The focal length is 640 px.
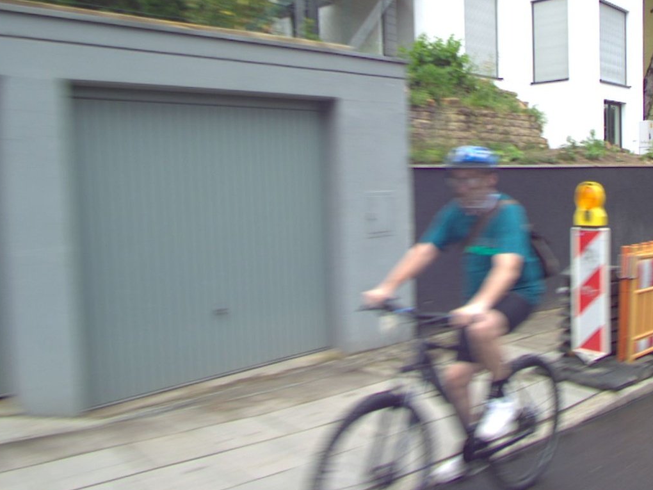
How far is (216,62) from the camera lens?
5393mm

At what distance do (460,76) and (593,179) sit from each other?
4152mm

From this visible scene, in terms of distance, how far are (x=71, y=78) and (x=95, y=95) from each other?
1.11 ft

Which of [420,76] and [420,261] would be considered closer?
[420,261]

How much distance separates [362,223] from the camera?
647 centimetres

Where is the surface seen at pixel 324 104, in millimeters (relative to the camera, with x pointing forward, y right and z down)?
(6393, -11, -1370)

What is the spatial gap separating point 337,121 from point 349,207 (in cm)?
83

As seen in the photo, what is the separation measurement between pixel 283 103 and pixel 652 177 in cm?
698

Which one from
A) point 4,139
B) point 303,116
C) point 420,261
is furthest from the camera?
point 303,116

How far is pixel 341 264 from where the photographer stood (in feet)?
21.2

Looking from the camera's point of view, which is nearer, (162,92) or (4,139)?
(4,139)

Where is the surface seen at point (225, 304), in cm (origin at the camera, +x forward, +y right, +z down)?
(588, -89, 51)

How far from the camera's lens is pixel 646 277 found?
5.46 metres

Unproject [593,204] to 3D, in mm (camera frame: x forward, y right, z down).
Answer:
(8973, 3919, -562)

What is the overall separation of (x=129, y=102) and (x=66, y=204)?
36.6 inches

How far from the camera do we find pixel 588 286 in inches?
205

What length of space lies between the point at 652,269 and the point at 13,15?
551 cm

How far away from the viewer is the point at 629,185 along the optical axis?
9.59m

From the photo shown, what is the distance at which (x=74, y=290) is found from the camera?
16.8 ft

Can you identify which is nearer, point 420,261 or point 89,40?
point 420,261

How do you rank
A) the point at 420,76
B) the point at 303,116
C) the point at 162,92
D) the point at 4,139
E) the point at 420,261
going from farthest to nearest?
the point at 420,76 → the point at 303,116 → the point at 162,92 → the point at 4,139 → the point at 420,261

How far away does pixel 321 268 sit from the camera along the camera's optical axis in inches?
256

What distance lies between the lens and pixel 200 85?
5348 millimetres
